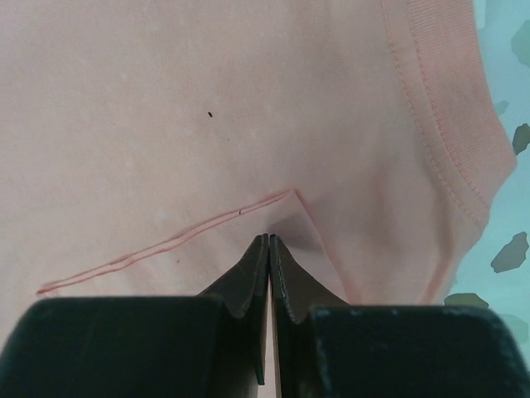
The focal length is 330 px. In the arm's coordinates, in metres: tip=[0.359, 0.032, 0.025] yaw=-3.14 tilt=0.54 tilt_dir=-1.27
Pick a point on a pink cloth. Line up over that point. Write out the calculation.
Pink cloth: at (354, 141)
Spot straight below the gripper: (273, 229)
Error right in the picture ~ 0.035 m
Error up in the picture ~ 0.045 m
Picture right, in the arm's axes = (cos(yaw), sin(yaw)) = (cos(-3.14), sin(-3.14)) = (-1.000, -0.002)
Picture up, in the arm's axes = (-sin(yaw), cos(yaw)) = (0.002, -1.000)
Move = error right * picture right + error up * picture up = 0.035 * (-1.000, -0.002) + 0.045 * (0.002, -1.000) = (-0.035, -0.045) m
Goal = tip + move = (0.359, 0.032) + (-0.035, -0.045) = (0.324, -0.013) m
Length of the move = sqrt((-0.035)**2 + (-0.045)**2) = 0.057 m
Lined up before moving (within 0.02 m)? 0.057 >= 0.02, so no
